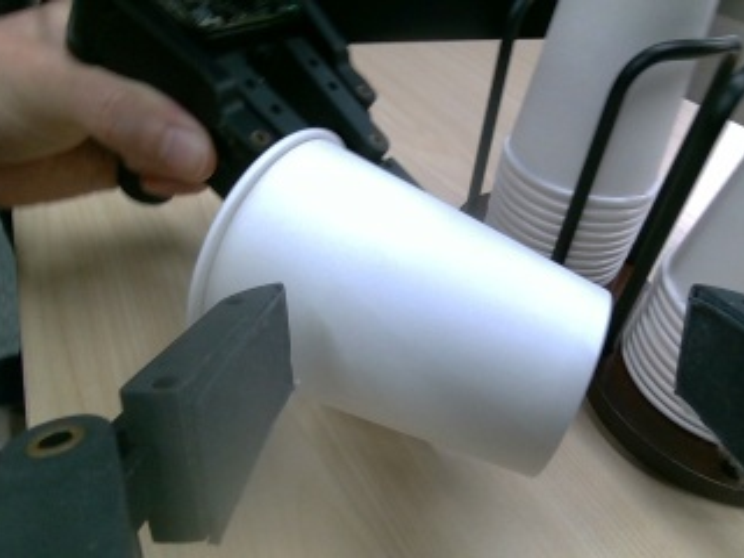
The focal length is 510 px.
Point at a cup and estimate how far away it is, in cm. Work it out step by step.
Pixel: (403, 303)
Opposite edges: (223, 207), (578, 410)
Size in the image = √((578 - 223)² + (410 - 207)²) = 409 px
Physical size ≈ 9.5 cm
Distance = focal length × physical size / size in the image = 510 × 9.5 / 409 = 11.8 cm
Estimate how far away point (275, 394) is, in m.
0.087
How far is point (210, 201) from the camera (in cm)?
27.7
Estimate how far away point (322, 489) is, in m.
0.166
